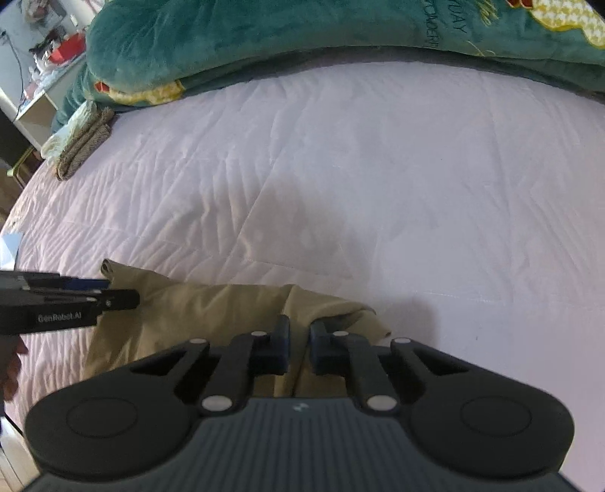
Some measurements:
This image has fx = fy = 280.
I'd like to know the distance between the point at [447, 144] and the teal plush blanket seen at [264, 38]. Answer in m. 0.298 meters or so.
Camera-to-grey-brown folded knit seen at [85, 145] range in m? The grey-brown folded knit seen at [85, 145] sits about 0.430 meters away.
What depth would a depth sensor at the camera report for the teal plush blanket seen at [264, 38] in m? Roughly 0.314 meters from the viewpoint.
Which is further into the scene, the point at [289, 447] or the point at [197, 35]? Looks like the point at [197, 35].
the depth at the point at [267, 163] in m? It's roughly 0.287 meters from the lens.
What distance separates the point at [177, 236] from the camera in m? It's 0.279 meters away.
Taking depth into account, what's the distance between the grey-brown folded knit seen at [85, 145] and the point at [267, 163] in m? Close to 0.479 meters.
